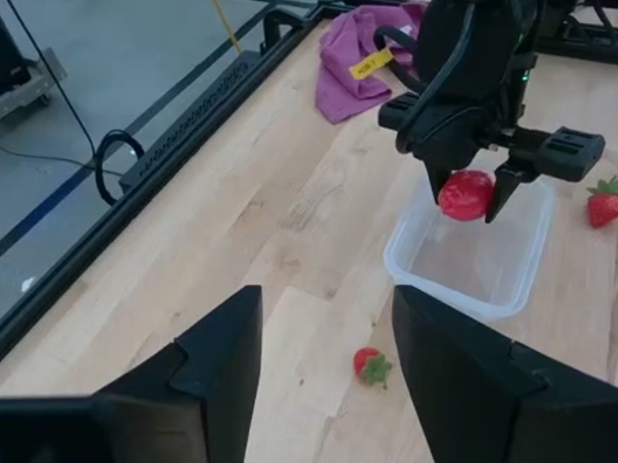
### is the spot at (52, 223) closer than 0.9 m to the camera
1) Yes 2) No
2) No

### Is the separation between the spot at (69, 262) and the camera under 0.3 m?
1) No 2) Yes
1) No

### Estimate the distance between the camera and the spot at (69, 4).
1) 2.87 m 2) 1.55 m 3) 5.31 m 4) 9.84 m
1) 2.87 m

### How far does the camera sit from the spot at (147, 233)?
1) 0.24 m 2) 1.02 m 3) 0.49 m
3) 0.49 m

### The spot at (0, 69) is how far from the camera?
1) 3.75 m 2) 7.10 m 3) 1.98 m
3) 1.98 m

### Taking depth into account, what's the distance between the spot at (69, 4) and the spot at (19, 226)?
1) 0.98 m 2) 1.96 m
2) 1.96 m

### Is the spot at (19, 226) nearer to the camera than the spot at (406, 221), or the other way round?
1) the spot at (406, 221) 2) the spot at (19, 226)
1) the spot at (406, 221)

